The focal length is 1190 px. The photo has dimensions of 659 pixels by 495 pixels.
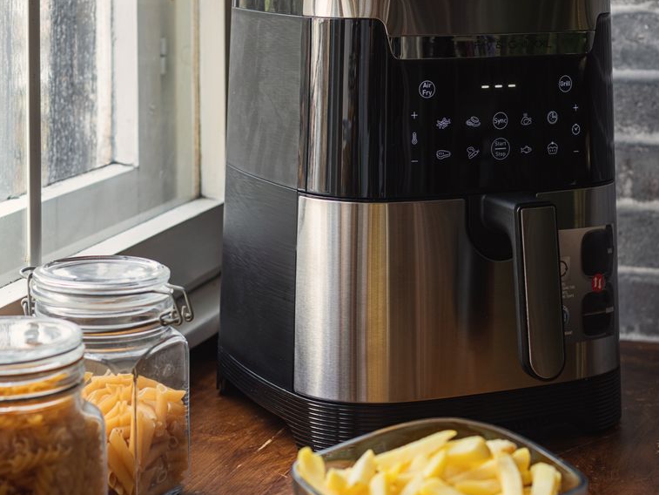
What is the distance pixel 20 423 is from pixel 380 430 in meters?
0.26

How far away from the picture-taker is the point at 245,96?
1049 mm

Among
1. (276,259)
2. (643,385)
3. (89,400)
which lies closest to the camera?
(89,400)

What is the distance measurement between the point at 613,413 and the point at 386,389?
24 cm

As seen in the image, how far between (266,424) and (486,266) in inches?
10.0

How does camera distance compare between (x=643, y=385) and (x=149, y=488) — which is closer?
(x=149, y=488)

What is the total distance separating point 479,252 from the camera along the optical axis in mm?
946

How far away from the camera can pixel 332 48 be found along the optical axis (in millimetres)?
916

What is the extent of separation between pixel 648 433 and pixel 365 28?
448mm

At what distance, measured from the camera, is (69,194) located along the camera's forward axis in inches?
44.4

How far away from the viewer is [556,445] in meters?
1.02

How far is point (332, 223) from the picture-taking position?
3.06ft

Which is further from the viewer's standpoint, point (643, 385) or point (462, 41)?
point (643, 385)

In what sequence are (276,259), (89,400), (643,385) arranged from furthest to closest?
(643,385) → (276,259) → (89,400)

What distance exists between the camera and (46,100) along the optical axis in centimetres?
108

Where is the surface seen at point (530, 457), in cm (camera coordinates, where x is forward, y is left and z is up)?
(78, -13, -14)

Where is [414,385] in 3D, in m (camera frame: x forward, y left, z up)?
(0.94, -0.07, -0.11)

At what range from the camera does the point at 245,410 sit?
109 centimetres

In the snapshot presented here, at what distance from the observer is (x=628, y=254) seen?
135 cm

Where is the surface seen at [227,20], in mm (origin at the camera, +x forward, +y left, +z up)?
(1373, 118, 263)

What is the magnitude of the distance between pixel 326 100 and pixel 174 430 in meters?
0.28

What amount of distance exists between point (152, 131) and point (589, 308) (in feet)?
1.77
